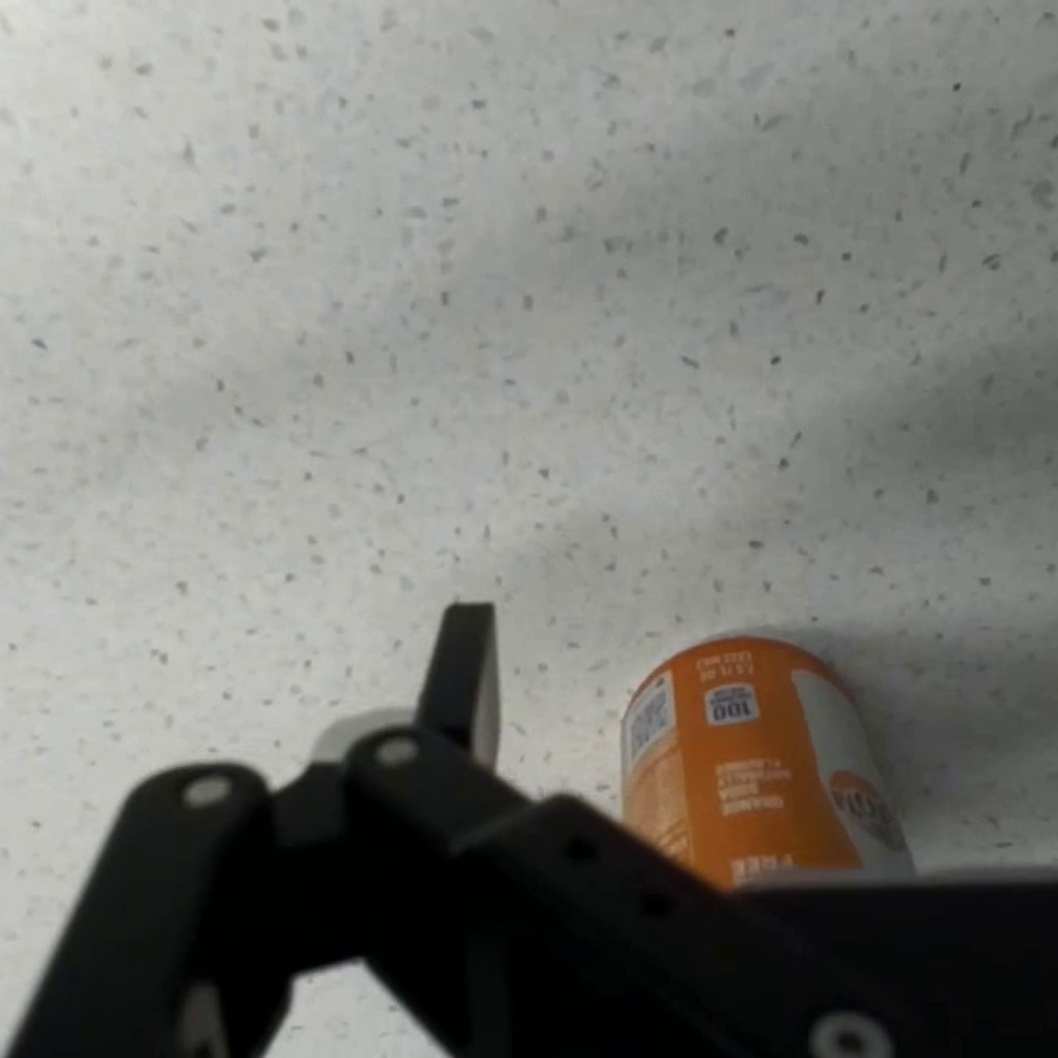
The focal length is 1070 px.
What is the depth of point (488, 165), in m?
0.205
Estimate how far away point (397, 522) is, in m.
0.237
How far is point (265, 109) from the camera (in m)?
0.201
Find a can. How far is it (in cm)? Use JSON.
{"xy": [753, 798], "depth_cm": 19.6}
